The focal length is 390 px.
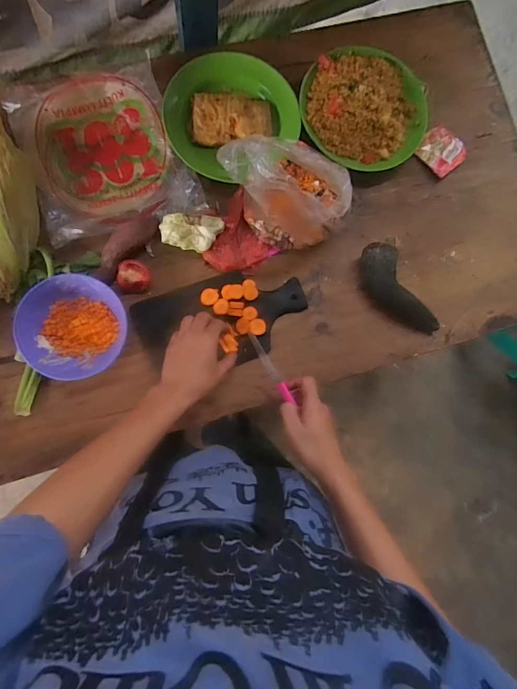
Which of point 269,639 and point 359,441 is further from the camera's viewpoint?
point 359,441

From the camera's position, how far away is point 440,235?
2.340ft

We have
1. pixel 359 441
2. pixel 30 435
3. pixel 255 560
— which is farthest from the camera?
pixel 359 441

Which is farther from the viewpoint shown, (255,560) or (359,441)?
(359,441)

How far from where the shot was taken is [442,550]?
1655mm

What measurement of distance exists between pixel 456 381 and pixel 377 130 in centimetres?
132.1

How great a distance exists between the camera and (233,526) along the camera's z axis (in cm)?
37.1

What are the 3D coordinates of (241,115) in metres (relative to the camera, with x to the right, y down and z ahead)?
(-0.029, -0.375, 0.640)

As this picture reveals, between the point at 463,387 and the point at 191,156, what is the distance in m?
1.537

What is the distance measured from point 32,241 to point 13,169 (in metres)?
0.102

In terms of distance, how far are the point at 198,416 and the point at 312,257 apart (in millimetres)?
323

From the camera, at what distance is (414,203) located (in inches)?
27.87

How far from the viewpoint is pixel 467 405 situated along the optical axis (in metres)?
1.705

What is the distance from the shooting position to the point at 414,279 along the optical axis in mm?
693

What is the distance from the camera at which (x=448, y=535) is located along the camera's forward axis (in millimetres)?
1648

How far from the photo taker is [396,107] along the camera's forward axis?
26.89 inches

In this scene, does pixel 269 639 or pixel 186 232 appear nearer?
pixel 269 639

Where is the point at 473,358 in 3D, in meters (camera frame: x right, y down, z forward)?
(0.939, 0.063, 1.713)

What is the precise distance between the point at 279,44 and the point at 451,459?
62.28 inches

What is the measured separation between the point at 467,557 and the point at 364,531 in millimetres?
1547

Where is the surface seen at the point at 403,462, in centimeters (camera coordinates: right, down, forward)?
(61.6, 50.3, 166.7)

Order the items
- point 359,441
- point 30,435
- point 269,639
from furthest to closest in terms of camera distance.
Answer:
point 359,441, point 30,435, point 269,639

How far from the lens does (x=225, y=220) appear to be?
642 mm
